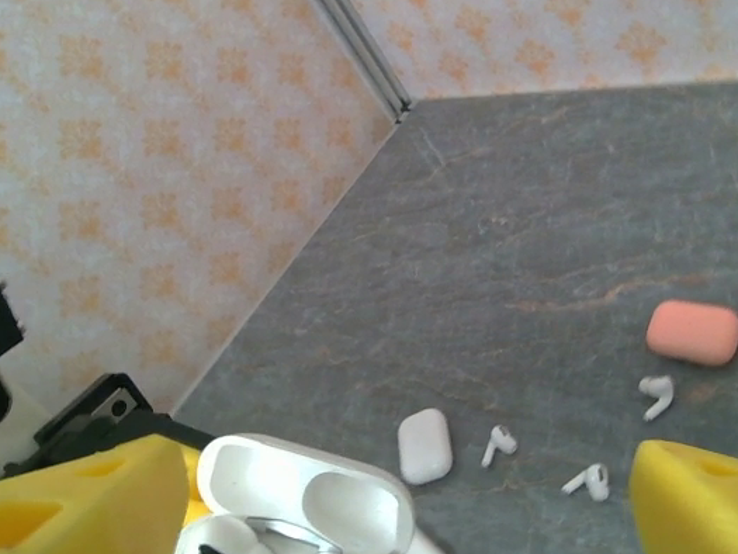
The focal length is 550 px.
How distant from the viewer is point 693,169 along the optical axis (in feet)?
1.600

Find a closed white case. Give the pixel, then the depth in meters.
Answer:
(425, 445), 0.451 meters

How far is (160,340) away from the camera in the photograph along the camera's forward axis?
775 millimetres

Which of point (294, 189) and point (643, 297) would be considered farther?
point (294, 189)

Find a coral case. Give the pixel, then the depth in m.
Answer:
(693,332), 0.377 m

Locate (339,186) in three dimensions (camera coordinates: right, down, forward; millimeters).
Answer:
(-48, -151, 915)

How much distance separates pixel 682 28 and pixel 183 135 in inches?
24.14

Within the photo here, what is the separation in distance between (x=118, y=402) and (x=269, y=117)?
2.200 feet

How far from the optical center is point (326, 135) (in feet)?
2.896

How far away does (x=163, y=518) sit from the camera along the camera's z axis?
90mm

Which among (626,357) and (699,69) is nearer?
(626,357)

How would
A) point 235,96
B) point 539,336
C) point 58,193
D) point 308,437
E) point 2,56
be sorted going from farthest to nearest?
point 235,96 → point 58,193 → point 2,56 → point 308,437 → point 539,336

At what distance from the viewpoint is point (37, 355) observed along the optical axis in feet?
2.237

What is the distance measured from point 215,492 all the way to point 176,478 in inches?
2.17

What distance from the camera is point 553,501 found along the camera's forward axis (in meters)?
0.385

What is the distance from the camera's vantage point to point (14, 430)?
0.185m

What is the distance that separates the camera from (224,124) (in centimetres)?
77.4

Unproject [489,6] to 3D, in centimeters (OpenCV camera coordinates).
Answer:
(15.4, -34.4, 67.5)

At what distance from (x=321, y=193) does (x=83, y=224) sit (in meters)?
0.348
